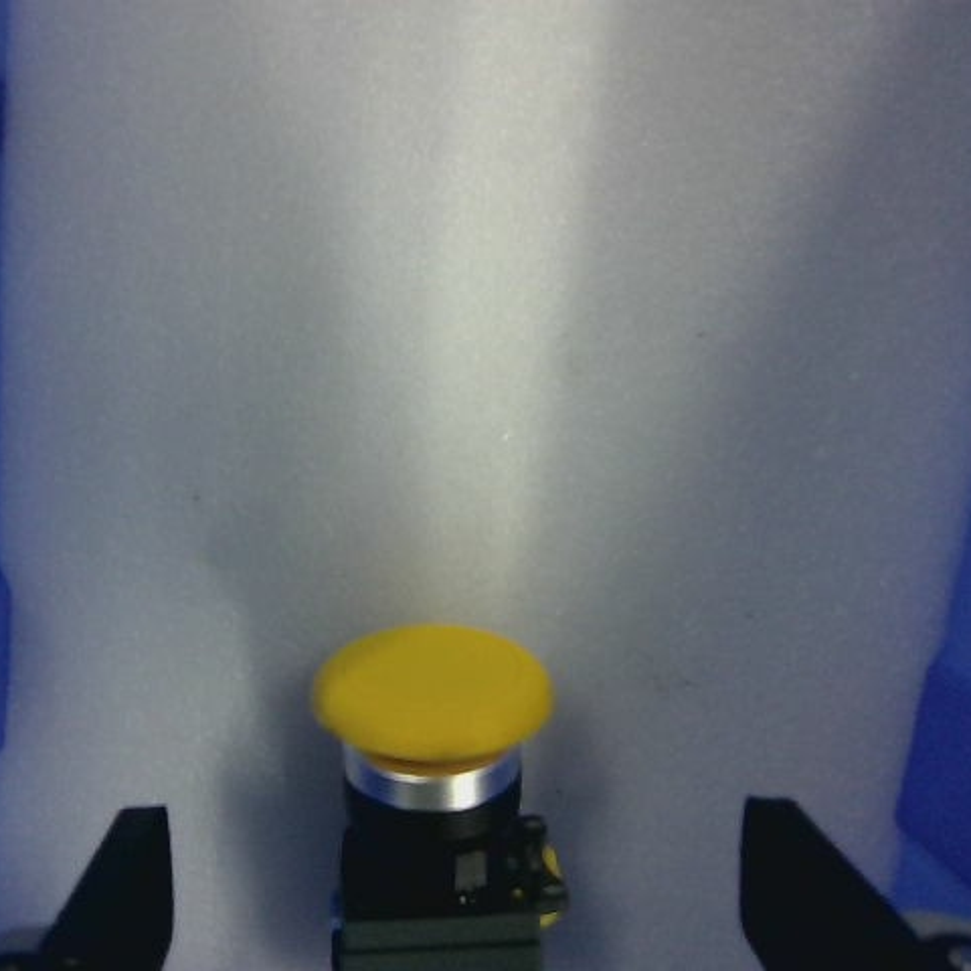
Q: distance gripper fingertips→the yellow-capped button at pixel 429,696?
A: Around 2.5 cm, I'd say.
